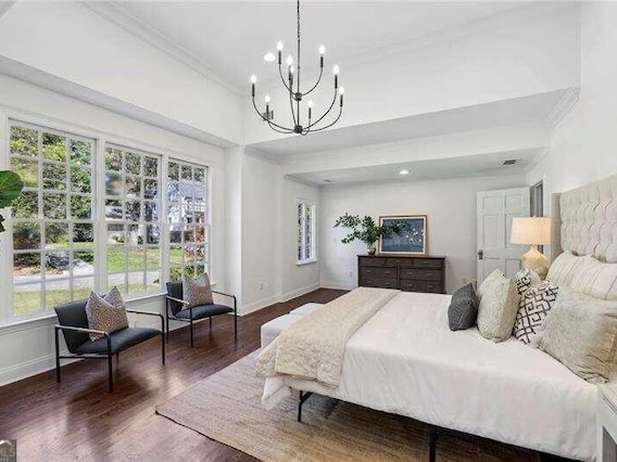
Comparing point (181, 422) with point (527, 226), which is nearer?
point (181, 422)

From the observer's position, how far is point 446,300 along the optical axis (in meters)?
3.03

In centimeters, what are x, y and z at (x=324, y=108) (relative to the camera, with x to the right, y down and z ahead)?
(19, -154, 392)

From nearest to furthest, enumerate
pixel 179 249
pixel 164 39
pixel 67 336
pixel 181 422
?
pixel 181 422
pixel 67 336
pixel 164 39
pixel 179 249

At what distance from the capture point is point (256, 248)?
5063 mm

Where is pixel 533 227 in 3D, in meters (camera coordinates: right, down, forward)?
(2.34, -0.04, 3.33)

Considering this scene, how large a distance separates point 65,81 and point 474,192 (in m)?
6.00

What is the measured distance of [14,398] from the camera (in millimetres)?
2294

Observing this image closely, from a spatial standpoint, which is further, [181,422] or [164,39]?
[164,39]

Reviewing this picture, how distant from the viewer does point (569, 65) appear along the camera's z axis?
2847mm

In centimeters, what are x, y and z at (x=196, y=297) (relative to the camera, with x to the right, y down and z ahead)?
(-138, 82, 374)

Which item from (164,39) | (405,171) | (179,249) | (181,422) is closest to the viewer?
(181,422)

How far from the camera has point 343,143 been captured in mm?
4681

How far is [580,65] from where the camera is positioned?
2.80 meters

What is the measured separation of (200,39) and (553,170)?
4.19m

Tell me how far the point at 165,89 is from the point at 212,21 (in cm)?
93

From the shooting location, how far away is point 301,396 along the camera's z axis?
211 centimetres

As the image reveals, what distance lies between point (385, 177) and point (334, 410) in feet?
15.0

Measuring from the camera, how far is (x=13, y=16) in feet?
7.50

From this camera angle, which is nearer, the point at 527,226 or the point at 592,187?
the point at 592,187

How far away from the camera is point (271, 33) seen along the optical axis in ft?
10.5

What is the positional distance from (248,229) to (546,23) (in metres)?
4.13

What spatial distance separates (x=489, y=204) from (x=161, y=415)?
5.36 m
